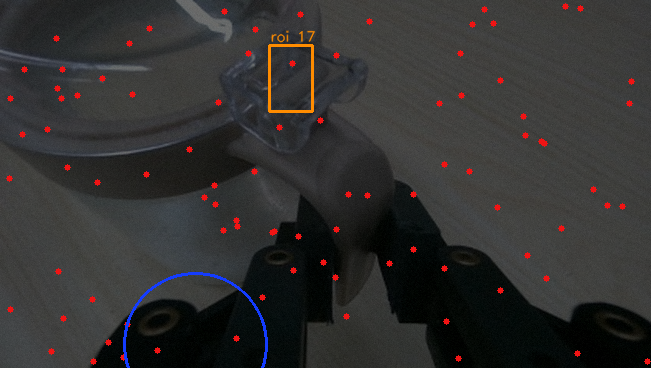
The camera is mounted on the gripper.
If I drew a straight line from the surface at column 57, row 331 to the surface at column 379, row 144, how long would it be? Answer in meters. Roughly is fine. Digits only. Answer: 0.16
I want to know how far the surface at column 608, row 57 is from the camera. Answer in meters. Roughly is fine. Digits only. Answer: 0.22
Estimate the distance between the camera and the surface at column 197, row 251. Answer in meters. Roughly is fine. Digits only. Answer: 0.13
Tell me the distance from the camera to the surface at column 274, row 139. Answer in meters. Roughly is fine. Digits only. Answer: 0.08
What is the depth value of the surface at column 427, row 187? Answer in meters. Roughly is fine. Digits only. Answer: 0.16
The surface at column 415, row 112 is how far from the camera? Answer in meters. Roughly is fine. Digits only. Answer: 0.19
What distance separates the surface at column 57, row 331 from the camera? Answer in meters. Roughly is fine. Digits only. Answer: 0.13
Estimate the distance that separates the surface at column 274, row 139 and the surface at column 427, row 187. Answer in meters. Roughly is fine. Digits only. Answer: 0.11
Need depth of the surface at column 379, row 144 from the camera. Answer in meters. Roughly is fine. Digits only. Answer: 0.18
